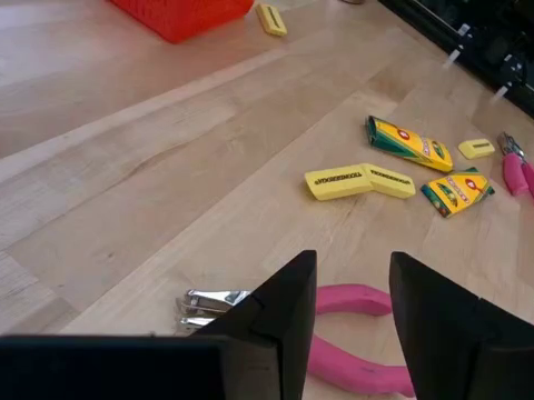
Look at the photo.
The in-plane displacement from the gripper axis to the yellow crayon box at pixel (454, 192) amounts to 124 millimetres right and 56 millimetres down.
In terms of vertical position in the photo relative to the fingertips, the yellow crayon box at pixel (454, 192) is further up.
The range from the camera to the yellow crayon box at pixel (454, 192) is 357 millimetres.
